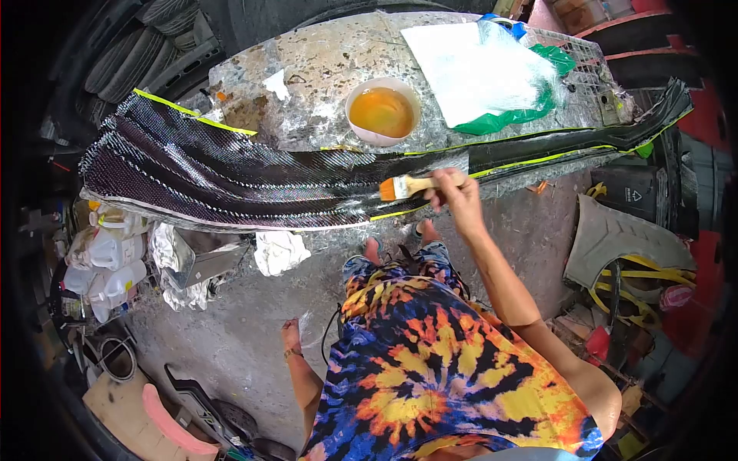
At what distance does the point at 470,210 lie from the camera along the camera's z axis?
1.177 feet

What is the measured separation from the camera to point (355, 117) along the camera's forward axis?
1.909 feet

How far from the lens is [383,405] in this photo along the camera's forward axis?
0.700 ft

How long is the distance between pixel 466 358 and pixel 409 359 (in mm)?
79

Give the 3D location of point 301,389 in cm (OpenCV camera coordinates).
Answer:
(-17.6, 36.0, 41.8)

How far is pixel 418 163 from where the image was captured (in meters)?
0.467

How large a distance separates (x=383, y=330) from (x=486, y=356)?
185mm

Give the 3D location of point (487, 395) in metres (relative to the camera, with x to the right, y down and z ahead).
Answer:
(0.114, 0.177, 0.185)

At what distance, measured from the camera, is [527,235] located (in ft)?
5.233

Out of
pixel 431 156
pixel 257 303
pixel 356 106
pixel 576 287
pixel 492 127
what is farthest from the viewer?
pixel 576 287

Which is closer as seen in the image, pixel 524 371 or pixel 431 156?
pixel 524 371

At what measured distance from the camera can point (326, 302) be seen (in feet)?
4.827

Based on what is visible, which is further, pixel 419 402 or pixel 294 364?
pixel 294 364

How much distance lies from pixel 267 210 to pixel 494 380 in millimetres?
424

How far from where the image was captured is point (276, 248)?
0.586 meters

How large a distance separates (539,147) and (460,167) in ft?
0.957

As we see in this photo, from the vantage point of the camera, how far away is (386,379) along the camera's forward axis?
25.2 centimetres

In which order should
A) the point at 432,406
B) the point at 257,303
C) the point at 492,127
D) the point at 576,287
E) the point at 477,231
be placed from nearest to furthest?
1. the point at 432,406
2. the point at 477,231
3. the point at 492,127
4. the point at 257,303
5. the point at 576,287

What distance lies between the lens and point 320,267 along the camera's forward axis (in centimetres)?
140.4

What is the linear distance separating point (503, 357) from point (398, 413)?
141mm

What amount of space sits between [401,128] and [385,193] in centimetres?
24.2

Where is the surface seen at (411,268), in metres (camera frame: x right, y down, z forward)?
(0.086, 0.107, 0.637)

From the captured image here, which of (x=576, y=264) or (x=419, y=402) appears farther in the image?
(x=576, y=264)
